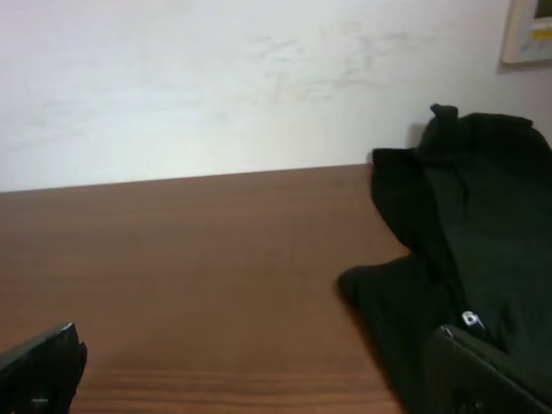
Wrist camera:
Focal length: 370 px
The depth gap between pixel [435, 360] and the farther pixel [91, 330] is 241 mm.
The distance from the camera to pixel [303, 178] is 588 mm.
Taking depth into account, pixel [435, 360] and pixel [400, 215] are 377 mm apart.
